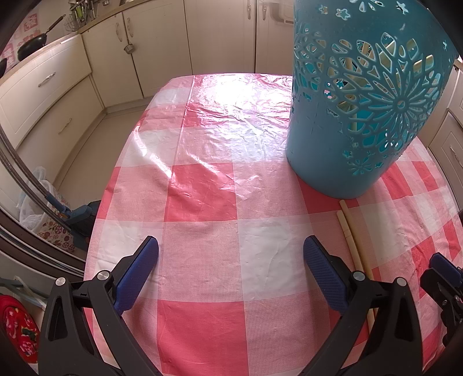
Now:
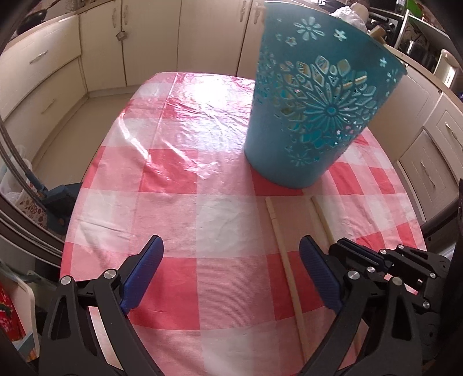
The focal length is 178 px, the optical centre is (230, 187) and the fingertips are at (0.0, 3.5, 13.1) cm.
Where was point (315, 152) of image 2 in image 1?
[378, 157]
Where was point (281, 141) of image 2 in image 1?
[338, 146]
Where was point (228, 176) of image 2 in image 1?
[273, 192]
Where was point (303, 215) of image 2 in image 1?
[361, 231]
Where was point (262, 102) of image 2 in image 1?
[310, 97]
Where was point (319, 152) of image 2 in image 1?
[383, 156]
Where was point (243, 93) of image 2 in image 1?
[271, 90]
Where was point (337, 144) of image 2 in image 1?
[402, 145]
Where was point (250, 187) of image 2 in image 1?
[300, 204]
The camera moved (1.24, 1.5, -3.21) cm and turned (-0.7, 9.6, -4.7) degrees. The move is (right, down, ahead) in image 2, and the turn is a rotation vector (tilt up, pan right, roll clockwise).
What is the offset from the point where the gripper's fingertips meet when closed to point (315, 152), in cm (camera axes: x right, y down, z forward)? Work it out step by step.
In image 1: (378, 157)
Lens distortion: too large to triangulate
Depth by eye: about 13.0 cm
Right of the camera: about 6.9 cm
Down from the camera: about -2.9 cm
Offset = (right, down, depth) - fingertips = (6.9, -2.9, 13.0) - (0.0, 3.5, 13.1) = (6.9, -6.4, -0.1) cm
Between the fingers? no
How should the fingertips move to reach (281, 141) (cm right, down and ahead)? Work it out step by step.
In image 1: (338, 146)
Lens distortion: too large to triangulate
Depth by eye: about 13.7 cm
Right of the camera: about 4.1 cm
Down from the camera: about -3.8 cm
Offset = (right, down, depth) - fingertips = (4.1, -3.8, 13.7) - (0.0, 3.5, 13.1) = (4.1, -7.3, 0.6) cm
Between the fingers? no
